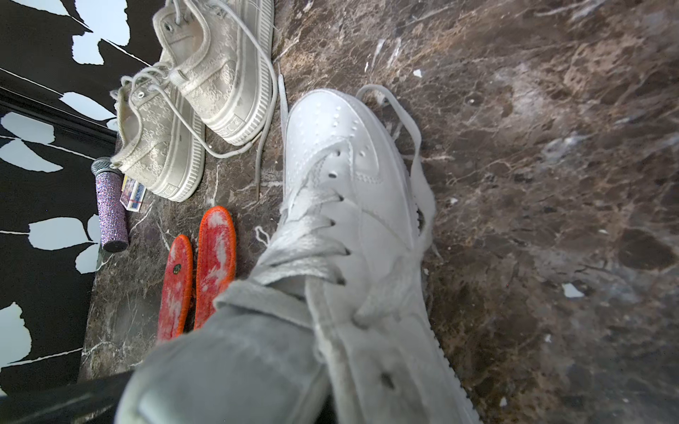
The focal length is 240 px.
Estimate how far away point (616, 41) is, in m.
0.12
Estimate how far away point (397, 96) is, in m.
0.18
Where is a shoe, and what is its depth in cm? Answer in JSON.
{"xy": [161, 153], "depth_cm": 29.8}
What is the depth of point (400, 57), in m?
0.19
